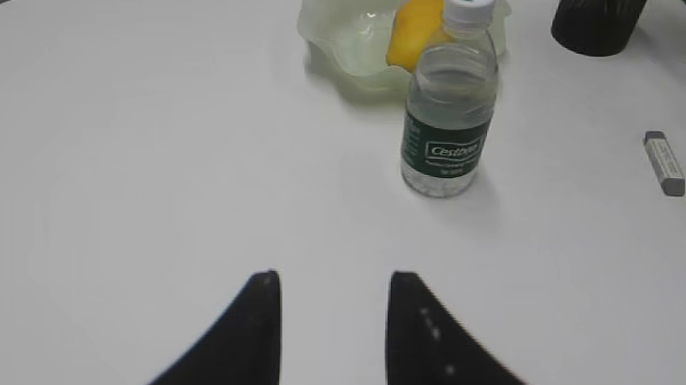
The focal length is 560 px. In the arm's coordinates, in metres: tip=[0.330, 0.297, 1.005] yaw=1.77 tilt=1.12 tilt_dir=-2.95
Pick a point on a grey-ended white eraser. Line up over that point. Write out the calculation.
Grey-ended white eraser: pixel (669, 174)
Spot straight below the gripper: below the picture
Offset right in the picture ≈ 0.278 m
Offset up in the picture ≈ 0.246 m
Picture right, in the arm's axes = (cos(yaw), sin(yaw)) = (cos(1.77), sin(1.77)) = (-0.198, 0.980)
Picture up, in the arm's axes = (-sin(yaw), cos(yaw)) = (-0.980, -0.198)
Move = offset right × picture right + offset up × picture up = 0.278 × (-0.198, 0.980) + 0.246 × (-0.980, -0.198) = (-0.296, 0.224) m
New position = tip + move = (0.330, 0.297) + (-0.296, 0.224) = (0.034, 0.521) m
Distance to move = √((-0.296)² + 0.224²) = 0.371 m
Lined up before moving (within 0.02 m)? 0.371 ≥ 0.02, so no
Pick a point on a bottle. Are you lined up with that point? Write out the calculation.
Bottle: pixel (453, 86)
Spot straight below the gripper: below the picture
Offset right in the picture ≈ 0.087 m
Offset up in the picture ≈ 0.238 m
Picture right, in the arm's axes = (cos(yaw), sin(yaw)) = (cos(1.77), sin(1.77)) = (-0.198, 0.980)
Picture up, in the arm's axes = (-sin(yaw), cos(yaw)) = (-0.980, -0.198)
Move = offset right × picture right + offset up × picture up = 0.087 × (-0.198, 0.980) + 0.238 × (-0.980, -0.198) = (-0.250, 0.038) m
New position = tip + move = (0.330, 0.297) + (-0.250, 0.038) = (0.080, 0.335) m
Distance to move = √((-0.250)² + 0.038²) = 0.253 m
Lined up (within 0.02 m)? 0.253 ≥ 0.02, so no
